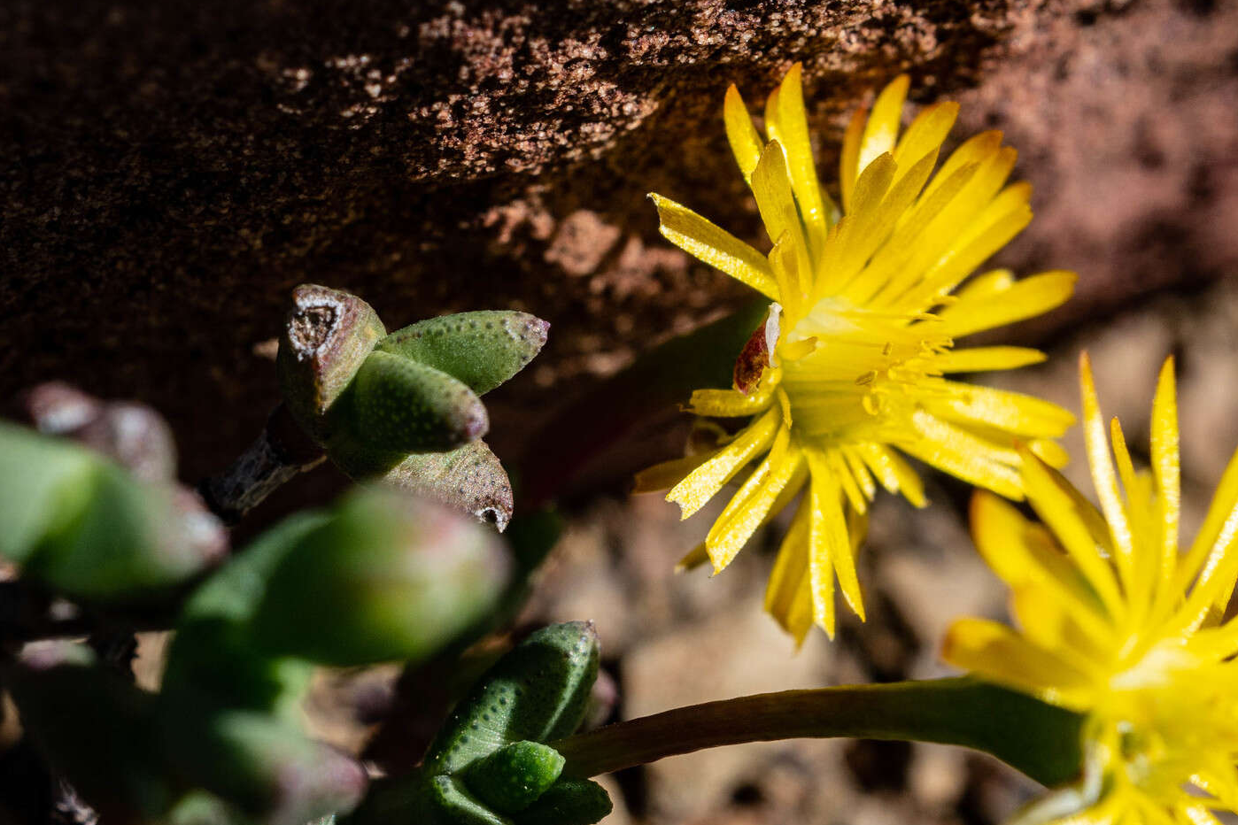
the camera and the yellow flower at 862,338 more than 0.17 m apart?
No
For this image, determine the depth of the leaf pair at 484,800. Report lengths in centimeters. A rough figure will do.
9 cm
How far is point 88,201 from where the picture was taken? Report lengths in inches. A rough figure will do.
3 in
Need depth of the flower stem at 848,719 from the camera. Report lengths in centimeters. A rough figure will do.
9 cm
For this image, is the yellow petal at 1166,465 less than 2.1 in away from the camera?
No
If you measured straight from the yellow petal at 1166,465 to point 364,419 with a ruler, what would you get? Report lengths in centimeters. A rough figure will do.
3 cm
